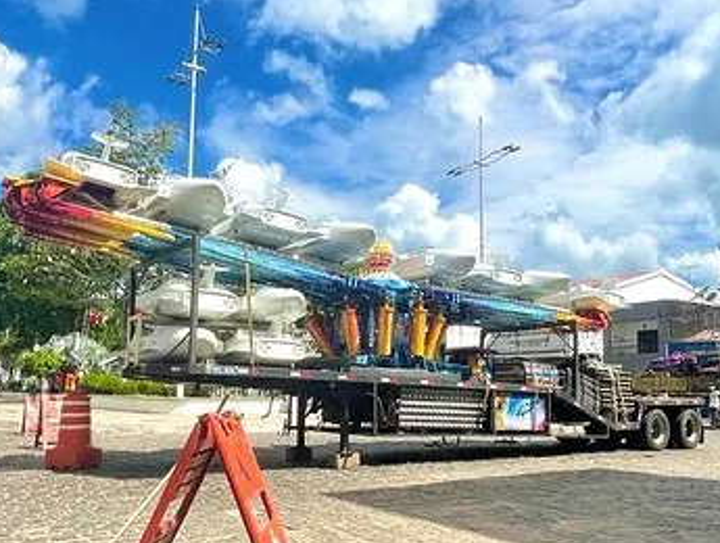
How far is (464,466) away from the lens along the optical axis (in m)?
12.9

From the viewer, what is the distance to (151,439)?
18182 millimetres

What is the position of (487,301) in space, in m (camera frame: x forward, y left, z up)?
(14.95, -2.54, -0.66)

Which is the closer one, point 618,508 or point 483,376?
point 618,508

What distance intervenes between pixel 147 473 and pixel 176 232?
12.8ft

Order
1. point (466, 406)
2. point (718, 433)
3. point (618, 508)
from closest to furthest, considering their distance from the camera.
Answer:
point (618, 508), point (466, 406), point (718, 433)

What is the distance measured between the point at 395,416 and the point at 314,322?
2.30 metres

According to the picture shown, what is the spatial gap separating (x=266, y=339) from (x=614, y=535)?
21.0 feet

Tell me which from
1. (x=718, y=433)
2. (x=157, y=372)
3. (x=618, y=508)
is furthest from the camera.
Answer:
(x=718, y=433)

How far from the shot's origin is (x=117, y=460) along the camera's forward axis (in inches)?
525

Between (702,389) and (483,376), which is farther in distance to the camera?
(702,389)

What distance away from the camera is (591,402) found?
15775mm

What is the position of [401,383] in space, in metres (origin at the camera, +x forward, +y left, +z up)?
(12.44, -0.70, -1.92)

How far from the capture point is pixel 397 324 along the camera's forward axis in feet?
44.8

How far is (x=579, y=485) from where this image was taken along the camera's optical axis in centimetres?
1054

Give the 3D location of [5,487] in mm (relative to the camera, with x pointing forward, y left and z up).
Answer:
(9725, 4709, -2898)

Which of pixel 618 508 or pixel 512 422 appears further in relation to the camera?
pixel 512 422

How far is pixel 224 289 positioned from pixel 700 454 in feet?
36.6

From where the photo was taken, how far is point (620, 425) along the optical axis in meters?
16.0

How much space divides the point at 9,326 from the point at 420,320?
35094 millimetres

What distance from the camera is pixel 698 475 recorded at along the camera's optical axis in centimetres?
1204

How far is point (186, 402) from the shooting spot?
1338 inches

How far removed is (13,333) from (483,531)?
40983mm
